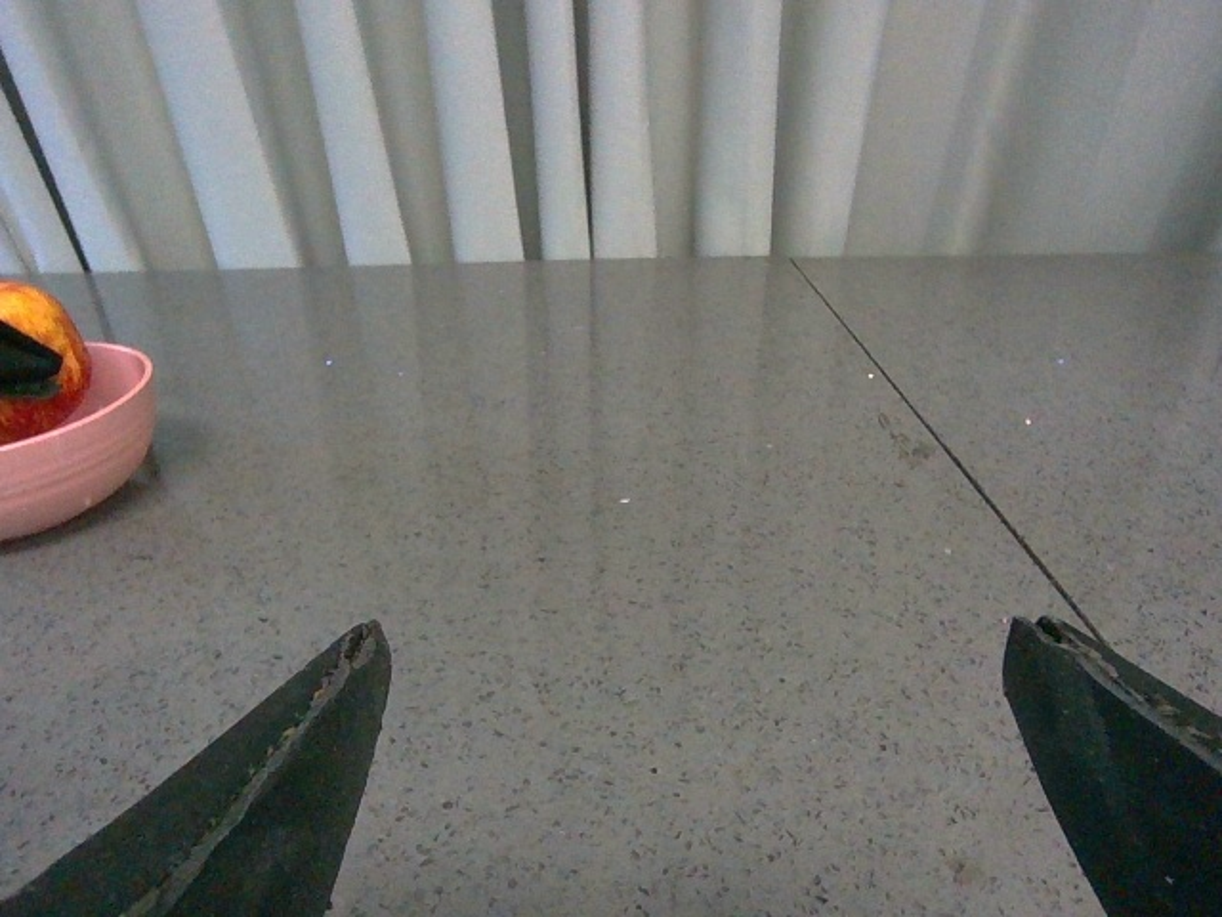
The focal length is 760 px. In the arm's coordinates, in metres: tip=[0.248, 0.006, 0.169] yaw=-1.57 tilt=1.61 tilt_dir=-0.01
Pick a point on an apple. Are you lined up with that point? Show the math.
Apple: at (69, 341)
Spot straight below the gripper: below the picture
Offset right in the picture: about -0.266 m
Offset up in the picture: about 0.265 m
Picture right, in the arm's axes = (cos(yaw), sin(yaw)) = (cos(-1.57), sin(-1.57)) = (0.001, -1.000)
Picture up, in the arm's axes = (-sin(yaw), cos(yaw)) = (1.000, 0.001)
Move = offset right * picture right + offset up * picture up = -0.266 * (0.001, -1.000) + 0.265 * (1.000, 0.001) = (0.265, 0.266) m
Target = tip + move = (0.248, 0.006) + (0.265, 0.266) = (0.513, 0.272) m
Distance to move = sqrt(0.265^2 + 0.266^2) = 0.375 m
Lined up (within 0.02 m)? 0.375 >= 0.02, so no
